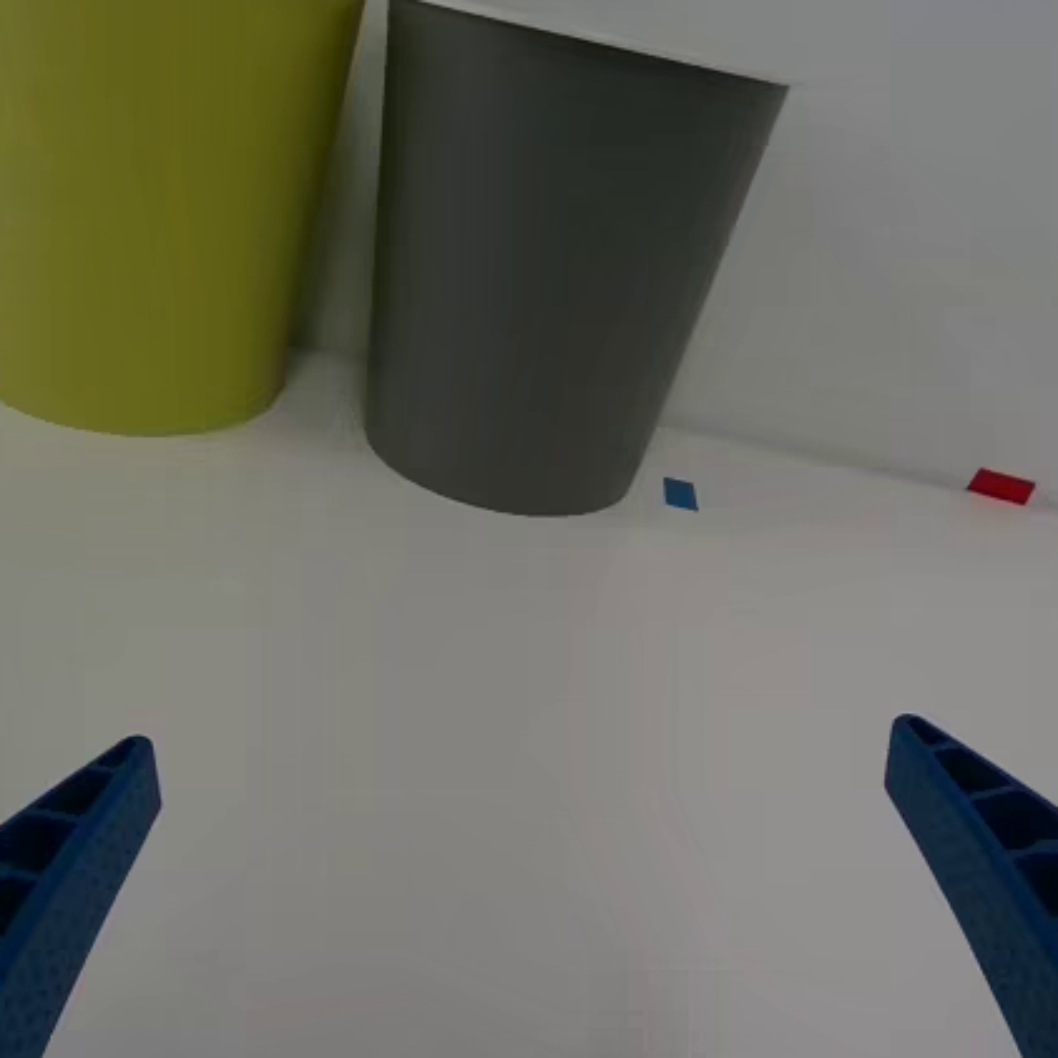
Looking at the gray bin, how wide is it? (in centimetres) Round it.

16

